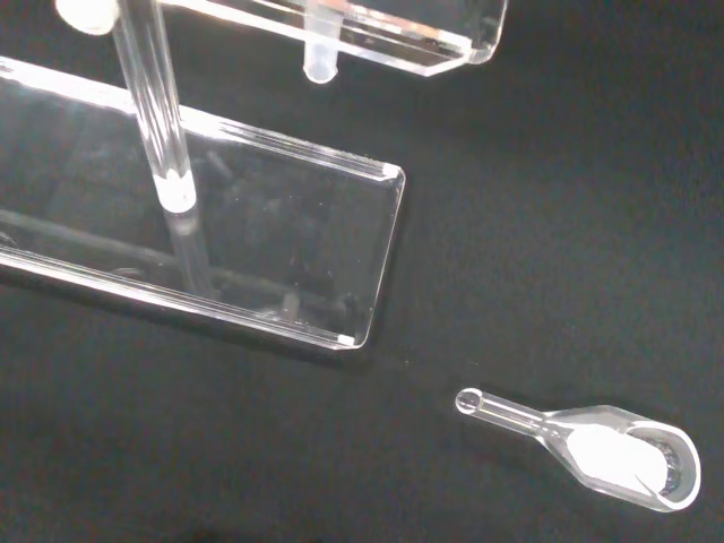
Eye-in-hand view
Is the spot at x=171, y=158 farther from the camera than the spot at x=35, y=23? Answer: No
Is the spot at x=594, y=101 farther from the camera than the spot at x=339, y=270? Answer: Yes
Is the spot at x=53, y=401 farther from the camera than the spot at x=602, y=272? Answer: No
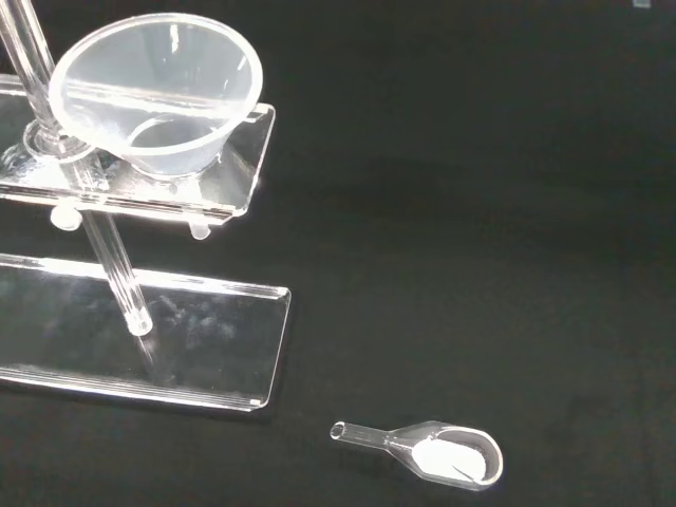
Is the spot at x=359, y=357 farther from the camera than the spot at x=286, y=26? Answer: No
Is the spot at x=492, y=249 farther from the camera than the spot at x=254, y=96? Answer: Yes
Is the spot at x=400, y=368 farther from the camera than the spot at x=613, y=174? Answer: No
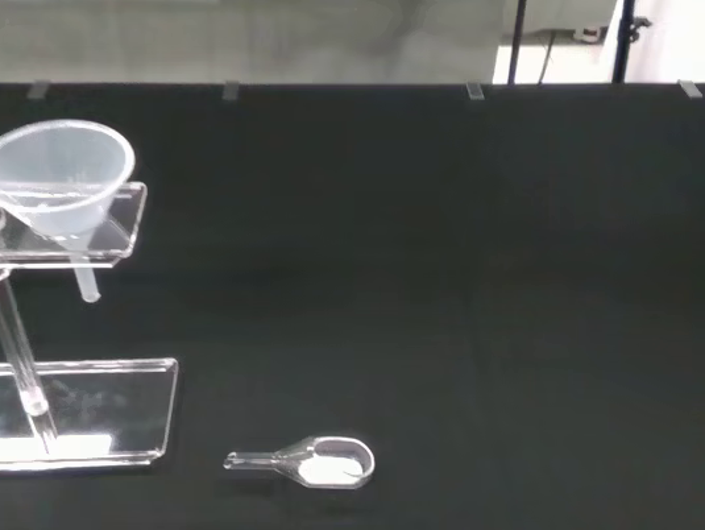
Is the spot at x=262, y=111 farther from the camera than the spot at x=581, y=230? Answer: Yes
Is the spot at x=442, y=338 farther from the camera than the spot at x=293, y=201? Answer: No
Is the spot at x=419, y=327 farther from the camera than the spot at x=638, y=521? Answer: Yes
